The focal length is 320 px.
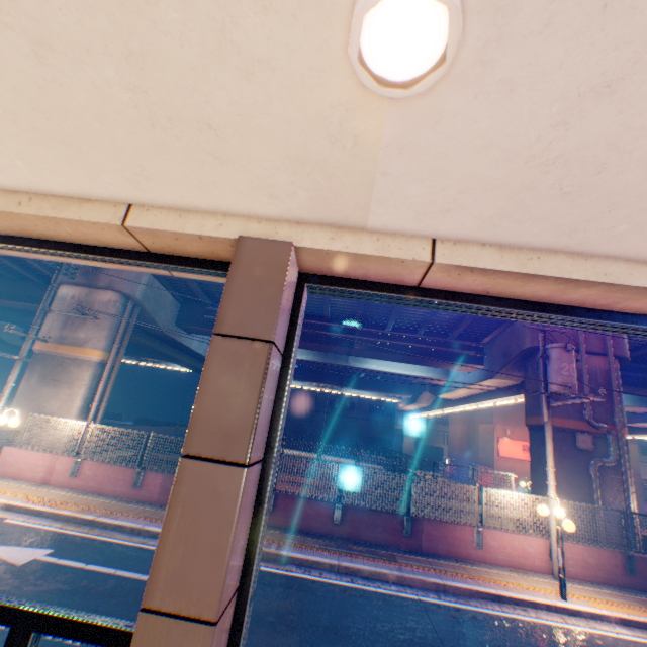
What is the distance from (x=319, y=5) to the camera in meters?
0.87

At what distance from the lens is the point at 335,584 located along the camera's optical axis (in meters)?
7.78

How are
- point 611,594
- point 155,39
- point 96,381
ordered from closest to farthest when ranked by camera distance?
point 155,39 → point 611,594 → point 96,381

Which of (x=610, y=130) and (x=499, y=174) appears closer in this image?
(x=610, y=130)

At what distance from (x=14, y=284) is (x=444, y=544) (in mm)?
26721

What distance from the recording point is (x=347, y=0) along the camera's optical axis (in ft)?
2.80

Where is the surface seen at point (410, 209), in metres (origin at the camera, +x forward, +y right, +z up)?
(1.59, 0.43, 0.56)

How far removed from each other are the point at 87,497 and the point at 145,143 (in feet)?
43.2

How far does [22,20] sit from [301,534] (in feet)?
39.5

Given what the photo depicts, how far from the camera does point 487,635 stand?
664cm

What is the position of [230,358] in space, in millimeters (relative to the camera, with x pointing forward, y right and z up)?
(1568, -448, -169)

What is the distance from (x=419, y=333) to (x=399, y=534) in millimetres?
10343

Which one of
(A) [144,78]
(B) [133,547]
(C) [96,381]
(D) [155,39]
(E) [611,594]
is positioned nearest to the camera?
(D) [155,39]

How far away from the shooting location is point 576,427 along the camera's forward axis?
41.9 feet

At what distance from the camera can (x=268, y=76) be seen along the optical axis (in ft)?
3.52

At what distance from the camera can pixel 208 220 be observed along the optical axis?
185 cm

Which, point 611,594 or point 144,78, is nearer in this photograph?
point 144,78

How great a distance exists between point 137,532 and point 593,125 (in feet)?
38.6

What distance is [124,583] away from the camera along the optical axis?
6457mm

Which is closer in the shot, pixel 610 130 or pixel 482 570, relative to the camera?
pixel 610 130

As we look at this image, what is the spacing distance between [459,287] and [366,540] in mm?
11243

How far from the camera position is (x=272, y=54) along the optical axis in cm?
101

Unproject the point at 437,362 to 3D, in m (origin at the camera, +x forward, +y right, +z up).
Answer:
(18.83, 6.62, -2.27)
